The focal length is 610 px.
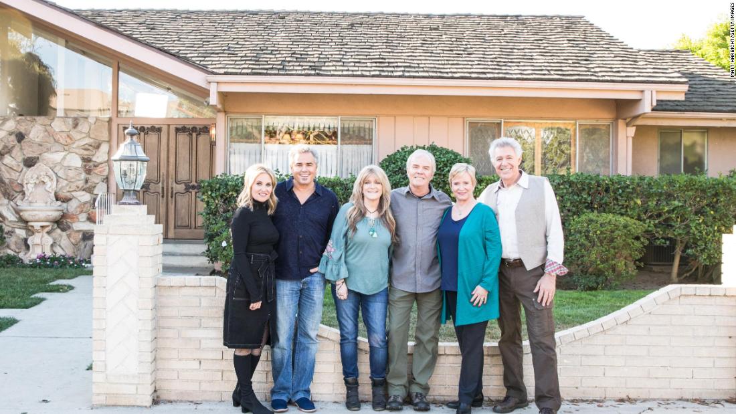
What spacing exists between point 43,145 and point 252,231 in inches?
349

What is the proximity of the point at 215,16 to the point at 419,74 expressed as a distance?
18.9 feet

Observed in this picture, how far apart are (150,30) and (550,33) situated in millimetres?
8266

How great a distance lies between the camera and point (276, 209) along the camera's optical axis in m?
4.39

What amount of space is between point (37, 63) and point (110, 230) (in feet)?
29.0

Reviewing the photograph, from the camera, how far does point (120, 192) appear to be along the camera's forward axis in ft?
37.0

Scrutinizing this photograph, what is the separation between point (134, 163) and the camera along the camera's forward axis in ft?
15.2

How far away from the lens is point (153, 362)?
14.8 ft

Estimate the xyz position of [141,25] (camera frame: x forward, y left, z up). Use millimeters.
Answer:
(12562, 4700, 3776)

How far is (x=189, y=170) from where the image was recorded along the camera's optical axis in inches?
450

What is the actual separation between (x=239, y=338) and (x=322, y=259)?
31.6 inches

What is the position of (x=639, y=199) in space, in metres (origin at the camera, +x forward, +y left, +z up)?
(9.35, -4.19, 0.11)

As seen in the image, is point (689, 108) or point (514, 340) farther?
point (689, 108)

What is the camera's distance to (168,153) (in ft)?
37.5

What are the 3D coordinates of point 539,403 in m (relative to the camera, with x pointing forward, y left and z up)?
(4.31, -1.22, -1.40)

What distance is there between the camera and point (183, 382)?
4609 mm

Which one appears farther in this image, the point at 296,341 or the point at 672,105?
the point at 672,105

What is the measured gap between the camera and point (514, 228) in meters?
4.36

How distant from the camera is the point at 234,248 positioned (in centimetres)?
418

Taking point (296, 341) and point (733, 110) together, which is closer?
point (296, 341)

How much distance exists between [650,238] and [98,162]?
983 cm
